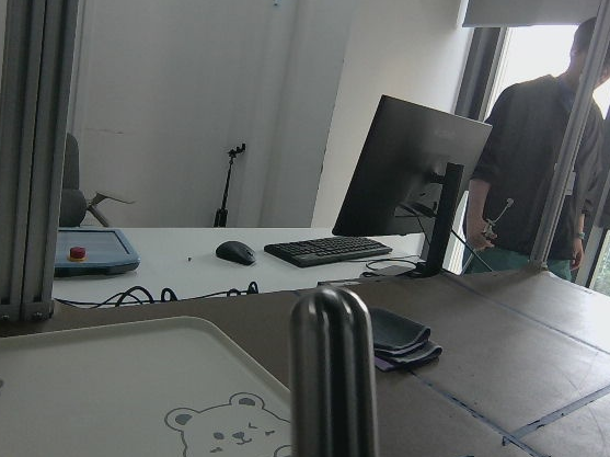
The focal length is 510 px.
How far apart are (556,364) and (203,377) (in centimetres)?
52.5

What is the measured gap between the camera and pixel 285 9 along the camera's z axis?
256.8 centimetres

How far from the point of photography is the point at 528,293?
1.101 metres

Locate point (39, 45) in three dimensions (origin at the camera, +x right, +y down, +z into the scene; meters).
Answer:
(-0.263, -0.182, 0.499)

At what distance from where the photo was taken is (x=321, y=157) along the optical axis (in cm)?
250.1

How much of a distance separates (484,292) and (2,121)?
0.894 metres

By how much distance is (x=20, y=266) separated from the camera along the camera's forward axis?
0.549m

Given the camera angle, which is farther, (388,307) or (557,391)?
(388,307)

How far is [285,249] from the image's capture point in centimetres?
138.2

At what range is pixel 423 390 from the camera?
23.60 inches

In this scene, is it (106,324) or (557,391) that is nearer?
(106,324)

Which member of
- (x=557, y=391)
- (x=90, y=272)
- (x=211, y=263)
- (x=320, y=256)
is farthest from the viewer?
(x=320, y=256)

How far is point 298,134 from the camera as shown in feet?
8.573

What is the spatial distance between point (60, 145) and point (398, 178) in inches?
31.13

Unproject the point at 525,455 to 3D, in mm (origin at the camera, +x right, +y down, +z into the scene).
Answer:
(218, 225, 510)

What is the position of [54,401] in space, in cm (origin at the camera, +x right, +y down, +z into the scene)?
(-22.1, 15.3, 44.9)

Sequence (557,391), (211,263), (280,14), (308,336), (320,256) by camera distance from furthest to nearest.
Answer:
(280,14) > (320,256) > (211,263) > (557,391) > (308,336)

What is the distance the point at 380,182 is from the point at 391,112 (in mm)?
158

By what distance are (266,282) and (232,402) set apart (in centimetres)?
65.6

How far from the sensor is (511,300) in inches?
40.27

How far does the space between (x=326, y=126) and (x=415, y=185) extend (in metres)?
1.308

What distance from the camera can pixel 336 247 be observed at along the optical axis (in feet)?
4.976

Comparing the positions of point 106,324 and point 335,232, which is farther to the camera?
point 335,232
